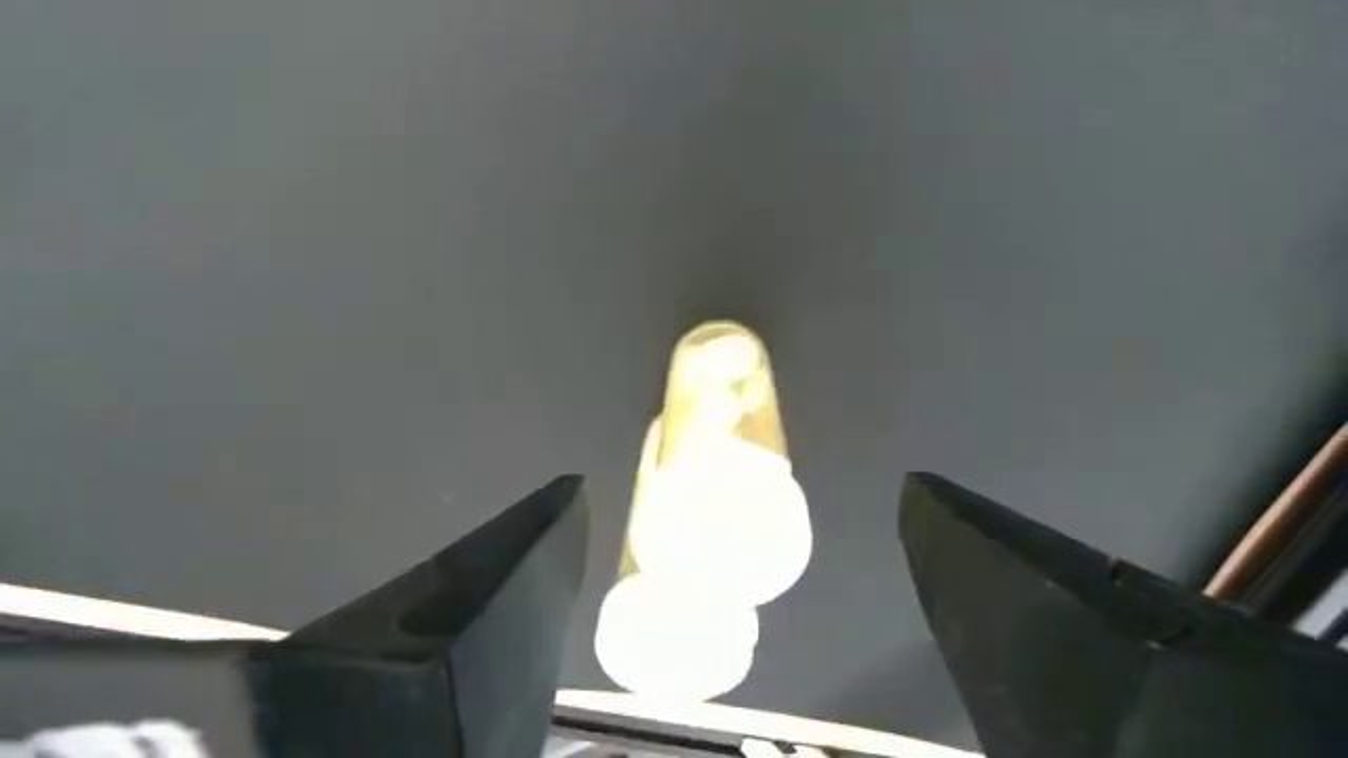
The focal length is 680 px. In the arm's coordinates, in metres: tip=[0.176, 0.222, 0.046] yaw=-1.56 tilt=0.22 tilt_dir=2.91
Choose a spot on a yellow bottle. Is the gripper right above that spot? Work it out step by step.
Yellow bottle: pixel (712, 474)
Spot straight below the gripper: (743, 497)
Offset right in the picture ≈ -0.005 m
Offset up in the picture ≈ 0.006 m
Picture right, in the arm's axes = (cos(yaw), sin(yaw)) = (cos(-1.56), sin(-1.56)) = (0.011, -1.000)
Picture up, in the arm's axes = (-sin(yaw), cos(yaw)) = (1.000, 0.011)
Move = offset right · picture right + offset up · picture up = -0.005 · (0.011, -1.000) + 0.006 · (1.000, 0.011) = (0.006, 0.005) m
New position = tip + move = (0.176, 0.222) + (0.006, 0.005) = (0.182, 0.227) m
Distance to move = √(0.006² + 0.005²) = 0.008 m
Lined up (within 0.02 m)? 0.008 < 0.02, so yes
